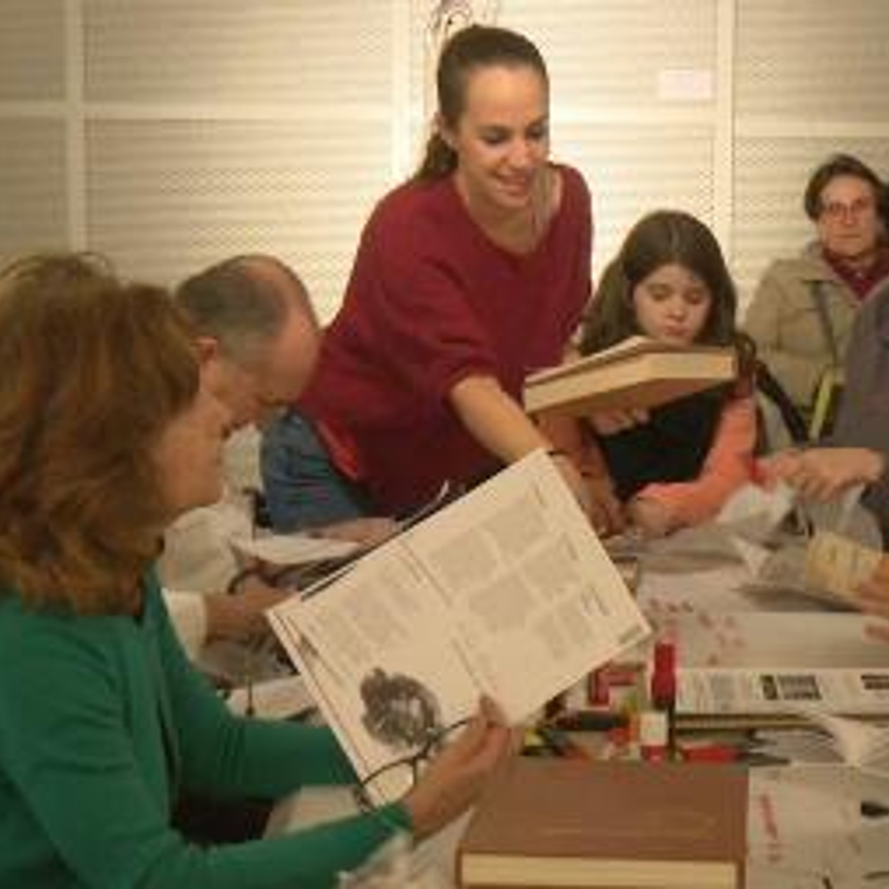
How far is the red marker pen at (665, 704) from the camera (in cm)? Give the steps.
Edges: (665, 639), (665, 754)
Physical span across the line of sight ≈ 12.6 cm
Apparent span = 754 - 639 = 115 px
Focal length ≈ 1990 px
Depth = focal length * physical span / apparent span = 1990 * 12.6 / 115 = 218.0 cm
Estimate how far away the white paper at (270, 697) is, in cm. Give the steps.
Edges: (230, 708), (310, 693)
Physical span across the line of sight ≈ 9.3 cm
Apparent span = sqrt((310 - 230)^2 + (708 - 693)^2) = 81 px
Depth = focal length * physical span / apparent span = 1990 * 9.3 / 81 = 228.5 cm
